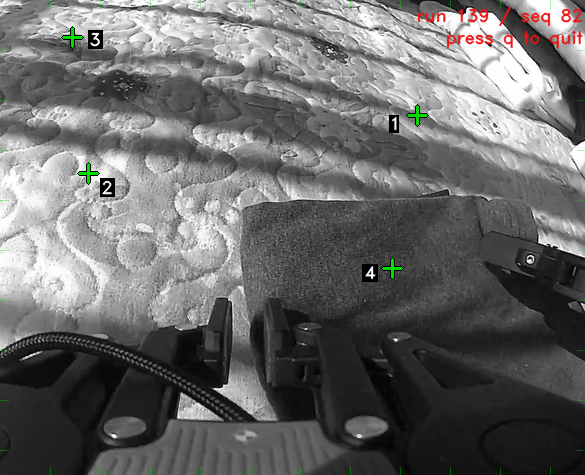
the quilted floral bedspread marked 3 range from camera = 301mm.
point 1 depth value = 390mm.
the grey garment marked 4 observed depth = 197mm.
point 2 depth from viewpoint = 212mm.
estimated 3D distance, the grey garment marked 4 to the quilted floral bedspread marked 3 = 331mm.
